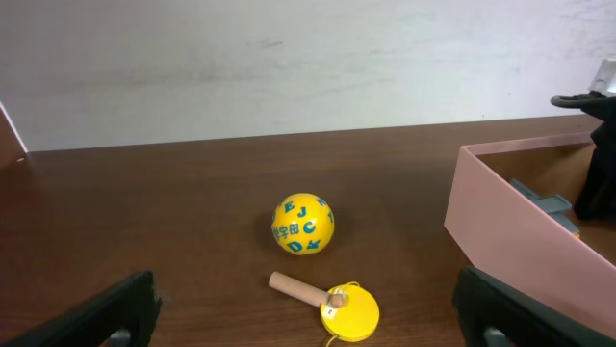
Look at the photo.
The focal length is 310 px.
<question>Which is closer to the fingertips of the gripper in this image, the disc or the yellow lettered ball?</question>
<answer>The disc</answer>
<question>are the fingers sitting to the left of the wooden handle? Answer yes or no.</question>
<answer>No</answer>
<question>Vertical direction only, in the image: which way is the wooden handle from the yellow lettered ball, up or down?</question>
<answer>Down</answer>
